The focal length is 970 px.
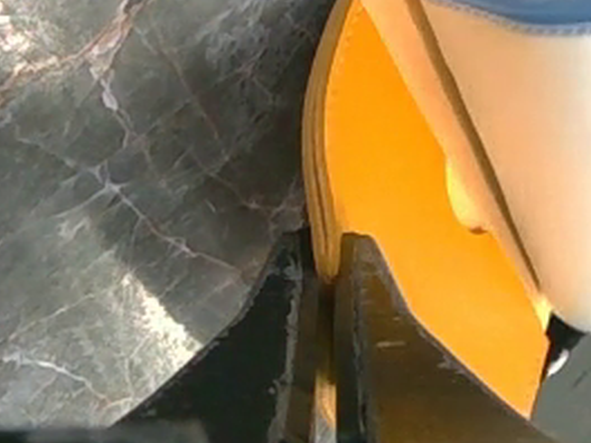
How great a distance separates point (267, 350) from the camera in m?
0.097

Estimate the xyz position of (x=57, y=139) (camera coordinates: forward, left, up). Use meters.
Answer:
(0.141, 0.034, 0.012)

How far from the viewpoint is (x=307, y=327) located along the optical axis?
0.354 feet

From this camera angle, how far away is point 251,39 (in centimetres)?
15.6

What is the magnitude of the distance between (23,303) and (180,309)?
1.15 inches

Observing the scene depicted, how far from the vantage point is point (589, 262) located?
0.178 meters

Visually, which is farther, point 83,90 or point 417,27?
point 417,27

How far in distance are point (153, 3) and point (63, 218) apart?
3.5 cm

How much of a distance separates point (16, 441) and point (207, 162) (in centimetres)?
12.6

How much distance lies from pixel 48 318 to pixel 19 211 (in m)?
0.019

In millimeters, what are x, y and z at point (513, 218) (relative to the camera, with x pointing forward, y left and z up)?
(184, -42, 1)

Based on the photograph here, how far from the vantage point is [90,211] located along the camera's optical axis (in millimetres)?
150

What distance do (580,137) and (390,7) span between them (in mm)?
39

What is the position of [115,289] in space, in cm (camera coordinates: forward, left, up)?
(15.8, 2.9, -1.1)

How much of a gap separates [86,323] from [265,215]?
0.036 m

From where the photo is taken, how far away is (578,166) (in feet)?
0.531

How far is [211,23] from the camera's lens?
15.1cm

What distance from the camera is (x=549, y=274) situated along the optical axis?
18.7 cm

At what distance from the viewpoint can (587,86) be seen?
0.149m
